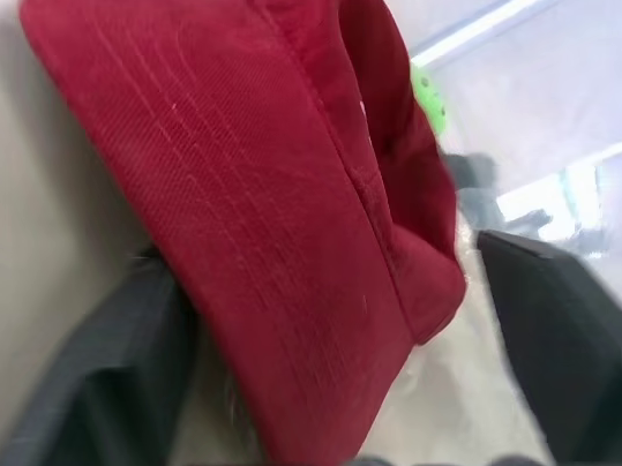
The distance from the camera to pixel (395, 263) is 143 millimeters.
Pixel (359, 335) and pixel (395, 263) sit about 38 millimeters from each other.
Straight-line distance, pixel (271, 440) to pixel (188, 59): 74 millimeters.
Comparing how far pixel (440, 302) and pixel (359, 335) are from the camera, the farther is pixel (440, 302).
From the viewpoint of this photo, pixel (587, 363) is 70 millimeters away.
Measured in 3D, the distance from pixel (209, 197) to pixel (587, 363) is 67 millimeters.
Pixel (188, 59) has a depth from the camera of 88 millimeters.
